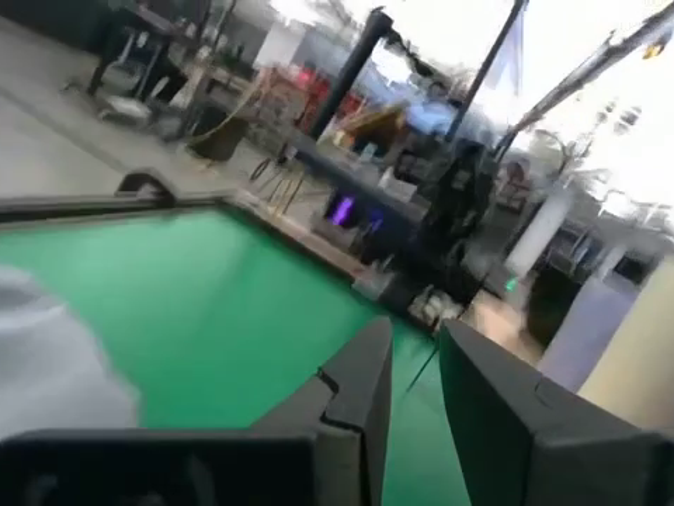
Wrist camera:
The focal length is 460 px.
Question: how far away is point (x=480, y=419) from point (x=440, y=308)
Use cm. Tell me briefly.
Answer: roughly 74.4 cm

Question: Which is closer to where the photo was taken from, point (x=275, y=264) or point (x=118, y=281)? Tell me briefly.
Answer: Point (x=118, y=281) is in front.

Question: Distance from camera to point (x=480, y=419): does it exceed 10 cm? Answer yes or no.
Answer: no

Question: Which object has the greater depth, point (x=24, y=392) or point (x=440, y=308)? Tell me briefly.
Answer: Farther: point (x=440, y=308)

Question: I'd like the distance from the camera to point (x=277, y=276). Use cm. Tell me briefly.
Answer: Close to 70.8 cm.

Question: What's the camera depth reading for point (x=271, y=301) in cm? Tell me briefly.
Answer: Approximately 62.6 cm.

